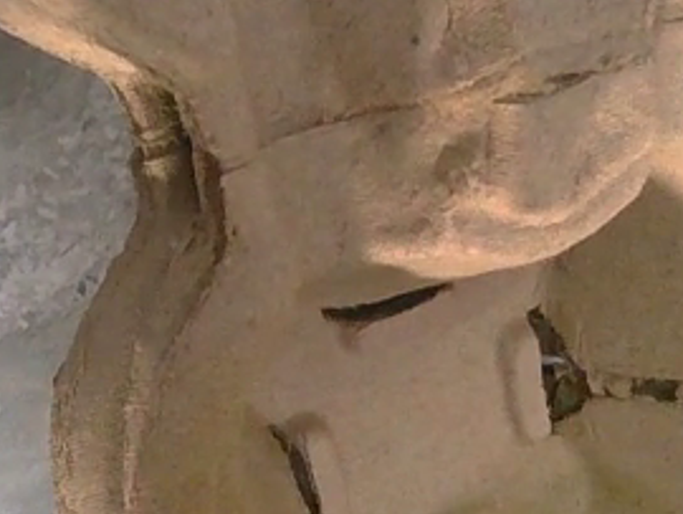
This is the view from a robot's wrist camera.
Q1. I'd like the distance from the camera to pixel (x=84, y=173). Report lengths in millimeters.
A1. It's roughly 142 millimeters from the lens.

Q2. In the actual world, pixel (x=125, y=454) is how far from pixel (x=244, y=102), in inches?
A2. Around 1.3 inches, point to point.

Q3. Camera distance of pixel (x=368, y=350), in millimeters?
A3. It's about 138 millimeters away.

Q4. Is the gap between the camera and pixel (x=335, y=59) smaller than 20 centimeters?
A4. yes

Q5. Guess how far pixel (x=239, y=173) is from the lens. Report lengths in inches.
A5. Depth: 3.5 inches.

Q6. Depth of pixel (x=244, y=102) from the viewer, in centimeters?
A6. 8.7 centimeters or so.

